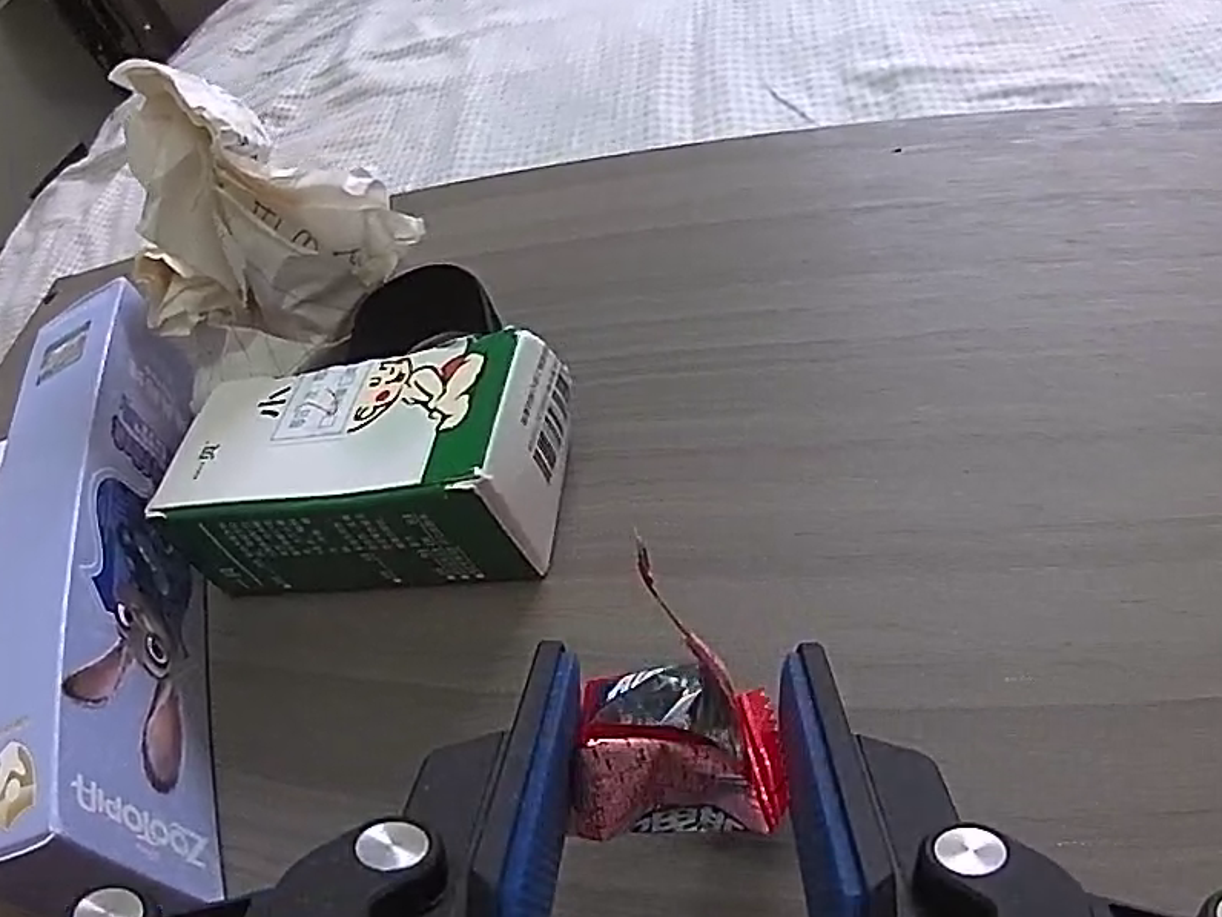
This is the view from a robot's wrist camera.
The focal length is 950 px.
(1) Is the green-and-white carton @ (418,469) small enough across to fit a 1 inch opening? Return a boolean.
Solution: False
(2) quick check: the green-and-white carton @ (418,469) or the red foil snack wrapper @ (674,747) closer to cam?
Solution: The red foil snack wrapper.
